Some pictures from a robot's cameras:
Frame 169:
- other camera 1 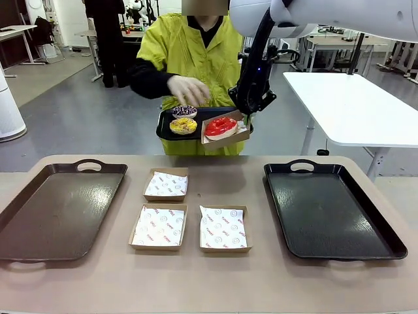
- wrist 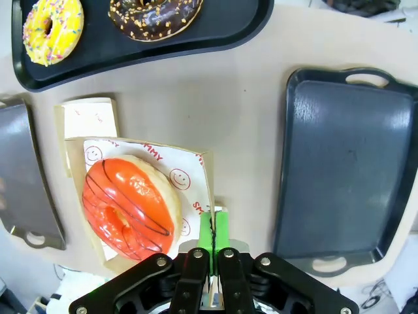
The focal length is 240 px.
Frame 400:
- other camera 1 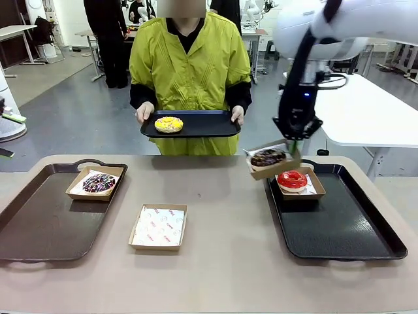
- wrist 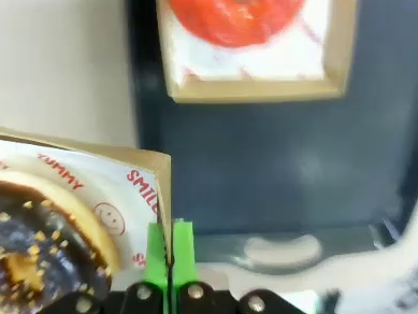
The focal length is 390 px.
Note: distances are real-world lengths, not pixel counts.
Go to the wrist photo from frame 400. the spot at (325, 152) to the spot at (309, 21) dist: 13.3 centimeters.
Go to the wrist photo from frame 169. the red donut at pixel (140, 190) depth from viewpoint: 15.5 centimeters.
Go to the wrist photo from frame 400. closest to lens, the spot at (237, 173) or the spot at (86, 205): The spot at (86, 205).
